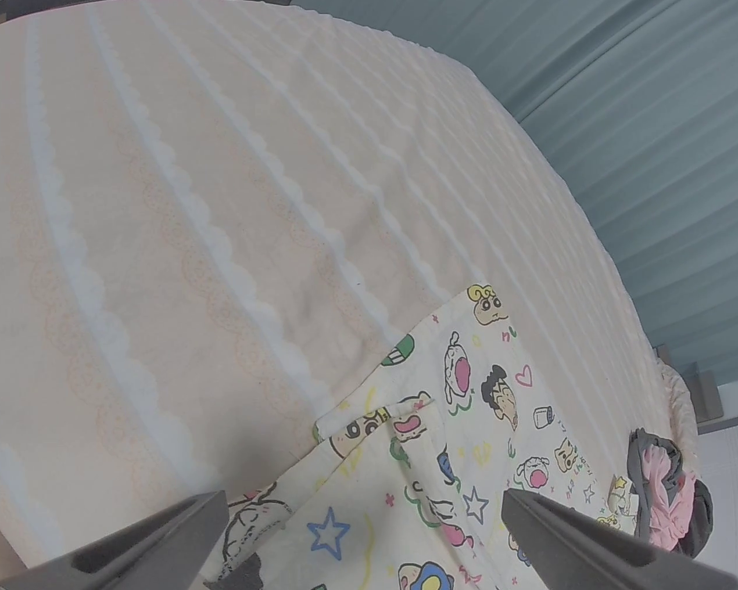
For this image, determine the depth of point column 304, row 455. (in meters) 0.142 m
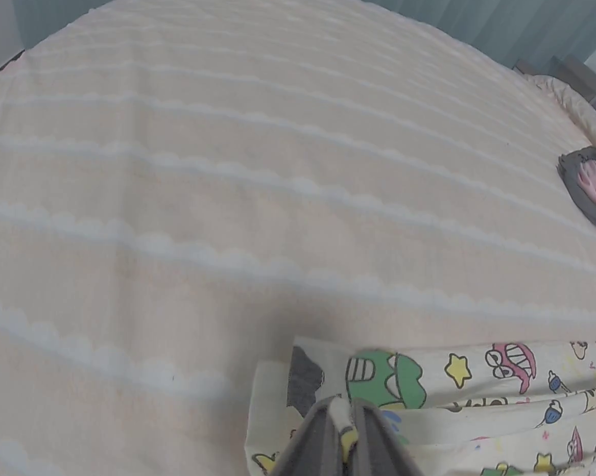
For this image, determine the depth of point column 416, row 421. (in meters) 0.110 m
